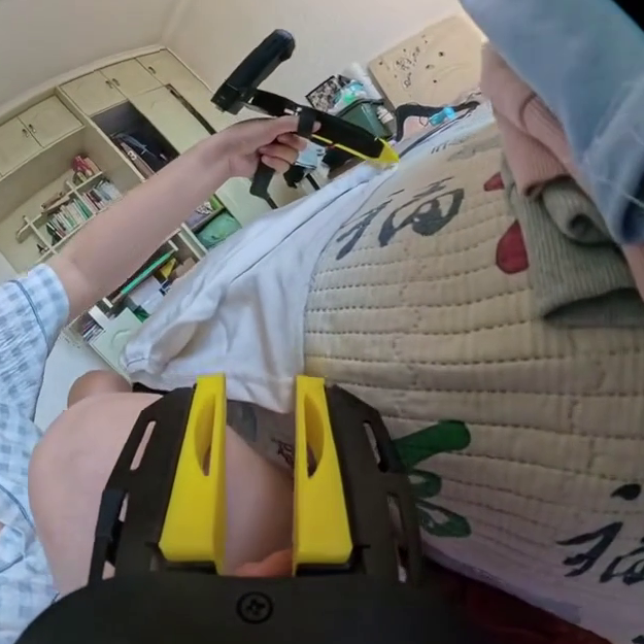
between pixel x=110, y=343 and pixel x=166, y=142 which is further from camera pixel x=166, y=142
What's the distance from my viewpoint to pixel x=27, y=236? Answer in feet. 5.9
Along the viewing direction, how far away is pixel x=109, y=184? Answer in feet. 7.4
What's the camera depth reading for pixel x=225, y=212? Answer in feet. 8.5
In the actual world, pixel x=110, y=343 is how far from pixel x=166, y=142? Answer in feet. 6.3
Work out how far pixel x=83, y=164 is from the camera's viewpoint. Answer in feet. 6.8
